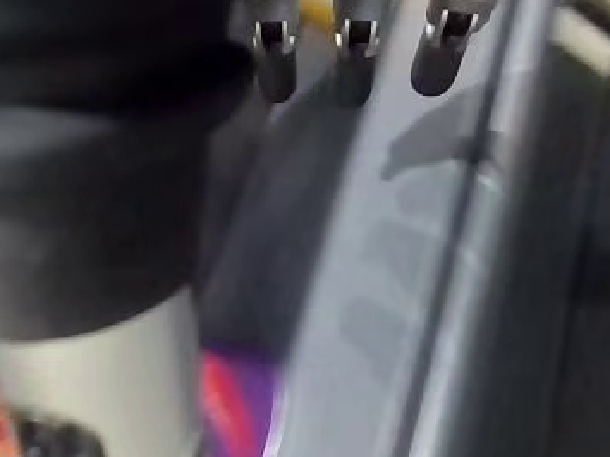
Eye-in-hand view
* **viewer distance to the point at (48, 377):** 69 mm.
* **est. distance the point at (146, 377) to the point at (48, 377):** 13 mm.
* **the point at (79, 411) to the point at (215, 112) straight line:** 46 mm.
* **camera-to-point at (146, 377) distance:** 75 mm.
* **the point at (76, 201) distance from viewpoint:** 55 mm.
